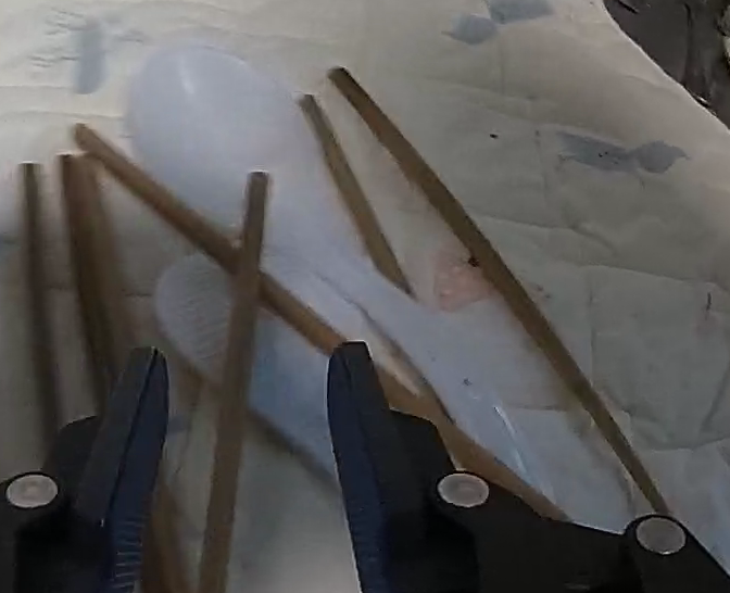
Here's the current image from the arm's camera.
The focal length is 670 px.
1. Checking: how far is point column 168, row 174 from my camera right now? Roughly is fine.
It's about 240 mm away.
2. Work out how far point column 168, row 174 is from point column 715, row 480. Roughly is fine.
I'd say 239 mm.
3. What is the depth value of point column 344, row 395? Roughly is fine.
I'd say 111 mm.
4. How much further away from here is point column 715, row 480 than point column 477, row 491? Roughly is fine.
Roughly 140 mm.
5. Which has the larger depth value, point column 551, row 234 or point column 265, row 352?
Point column 551, row 234 lies farther out.
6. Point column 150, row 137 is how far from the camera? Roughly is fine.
Depth: 246 mm.
